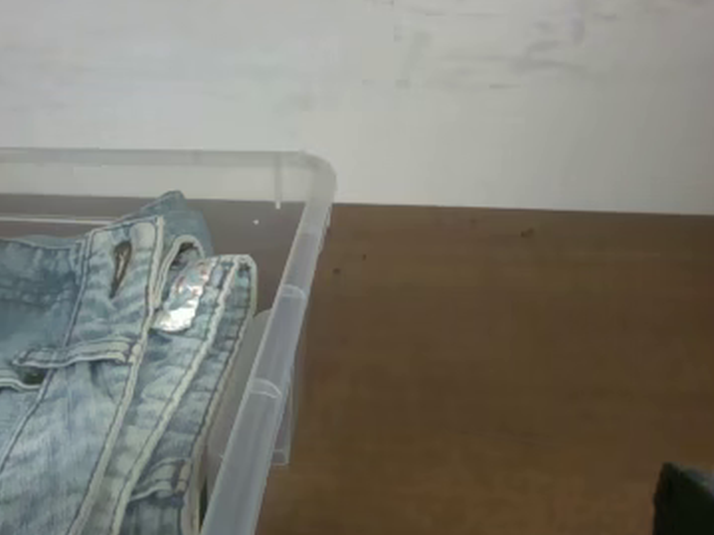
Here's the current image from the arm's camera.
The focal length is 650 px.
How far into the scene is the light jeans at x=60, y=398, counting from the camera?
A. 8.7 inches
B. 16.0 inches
A
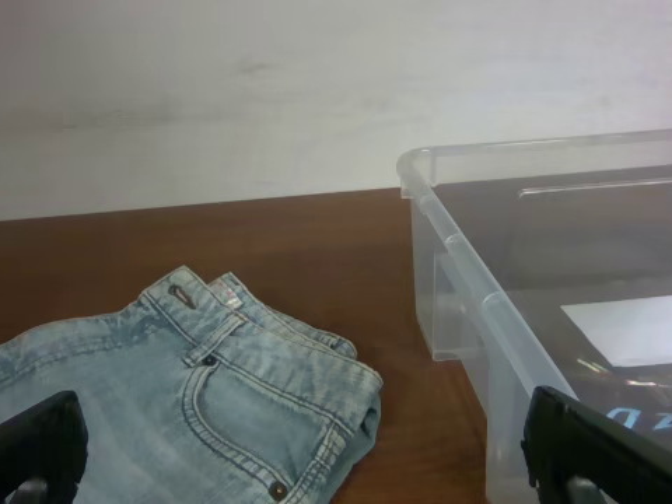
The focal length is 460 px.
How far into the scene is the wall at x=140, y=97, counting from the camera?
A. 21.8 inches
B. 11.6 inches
A
